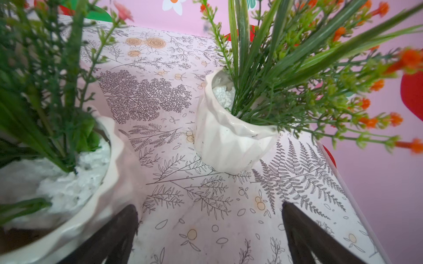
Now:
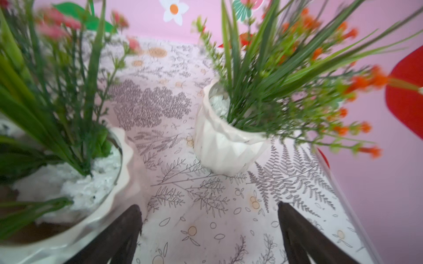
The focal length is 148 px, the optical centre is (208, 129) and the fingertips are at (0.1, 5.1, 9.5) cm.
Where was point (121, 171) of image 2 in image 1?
[109, 168]
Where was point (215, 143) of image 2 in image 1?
[219, 137]
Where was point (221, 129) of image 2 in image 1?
[226, 121]
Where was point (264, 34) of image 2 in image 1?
[280, 8]
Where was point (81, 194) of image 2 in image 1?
[62, 195]
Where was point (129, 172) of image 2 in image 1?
[118, 169]
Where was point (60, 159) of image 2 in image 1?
[38, 153]
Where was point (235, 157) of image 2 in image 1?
[241, 154]
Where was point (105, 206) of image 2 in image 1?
[88, 208]
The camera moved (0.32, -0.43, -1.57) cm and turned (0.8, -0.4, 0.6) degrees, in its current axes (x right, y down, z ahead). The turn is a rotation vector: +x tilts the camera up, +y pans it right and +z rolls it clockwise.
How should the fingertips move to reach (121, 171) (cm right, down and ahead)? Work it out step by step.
Match in image 1: (109, 168)
Lens distortion: small
Without the rotation = (109, 168) rotated by (-0.8, 0.4, -0.6) degrees = (111, 171)
Disparity in x = 111 − 121 = -10 px
Pixels from centre = 111 − 208 = -97 px
Depth = (focal length × move right − pixels from centre × move ahead) / disparity = (148 × 0.32 − (-97) × (-1.57)) / (-10) = (47.36 − 152.29) / (-10) = -104.93 / (-10) = 10.5 cm
Right of the camera ≈ -6.2 cm
Down from the camera ≈ 2.8 cm
From the fingertips = (right, down, depth) − fingertips = (-6.2, 2.8, 10.5) − (0.1, 5.1, 9.5) = (-6.3, -2.3, 1.0) cm
Would the fingertips close on that exact spot? no
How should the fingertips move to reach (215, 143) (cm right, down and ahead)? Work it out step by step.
Match in image 1: (219, 137)
Lens distortion: small
Without the rotation = (219, 137) rotated by (-0.8, 0.4, -0.6) degrees = (220, 139)
Disparity in x = 220 − 215 = 5 px, too small to triangulate
Depth by eye ≈ 14.9 cm
Right of the camera = (x − centre x) × depth / focal length = (215 − 208) × 14.9 / 148 = 0.7 cm
Down from the camera = (y − centre y) × depth / focal length = (143 − 129) × 14.9 / 148 = 1.4 cm
From the fingertips = (right, down, depth) − fingertips = (0.7, 1.4, 14.9) − (0.1, 5.1, 9.5) = (0.6, -3.7, 5.4) cm
Would the fingertips close on that exact spot? no
